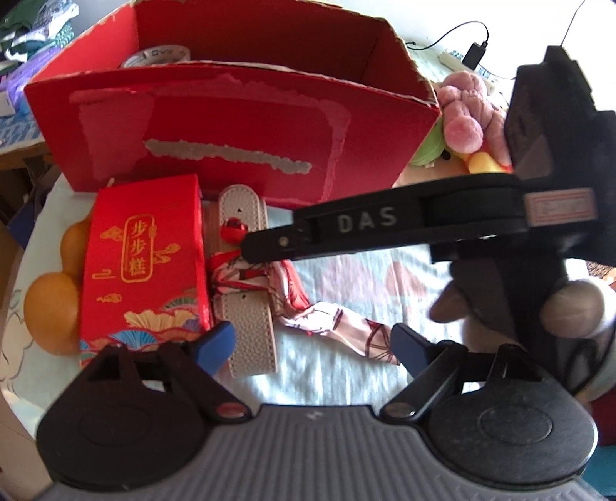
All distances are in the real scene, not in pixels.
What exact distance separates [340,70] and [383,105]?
19.4cm

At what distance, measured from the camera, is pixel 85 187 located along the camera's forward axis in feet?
0.628

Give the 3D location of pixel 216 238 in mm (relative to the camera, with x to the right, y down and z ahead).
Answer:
(-67, -12, 184)

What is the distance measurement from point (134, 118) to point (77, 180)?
0.364 ft

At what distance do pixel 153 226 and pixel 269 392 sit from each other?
0.434ft

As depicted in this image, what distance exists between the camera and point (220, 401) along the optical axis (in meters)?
0.063

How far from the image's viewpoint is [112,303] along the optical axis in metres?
0.136

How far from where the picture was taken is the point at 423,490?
0.035 meters

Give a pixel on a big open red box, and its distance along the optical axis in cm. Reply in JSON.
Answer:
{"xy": [239, 127], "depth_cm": 15.6}

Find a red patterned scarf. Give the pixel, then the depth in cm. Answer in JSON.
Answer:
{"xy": [308, 308], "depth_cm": 18.8}

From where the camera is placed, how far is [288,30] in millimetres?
236

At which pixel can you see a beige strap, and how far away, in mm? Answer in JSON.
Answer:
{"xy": [246, 308], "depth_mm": 169}

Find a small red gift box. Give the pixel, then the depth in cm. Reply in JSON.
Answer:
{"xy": [142, 262], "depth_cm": 15.2}

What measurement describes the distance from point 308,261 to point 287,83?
130 mm

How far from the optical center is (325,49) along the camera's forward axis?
0.258 metres

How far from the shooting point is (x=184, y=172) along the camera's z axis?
18.9cm

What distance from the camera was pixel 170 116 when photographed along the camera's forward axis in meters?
0.142

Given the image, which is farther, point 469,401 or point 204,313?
point 204,313

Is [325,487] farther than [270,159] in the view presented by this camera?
No

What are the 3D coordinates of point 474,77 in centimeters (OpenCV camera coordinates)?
(19.9, -22.5, 26.8)

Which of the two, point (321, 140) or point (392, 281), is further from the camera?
point (392, 281)
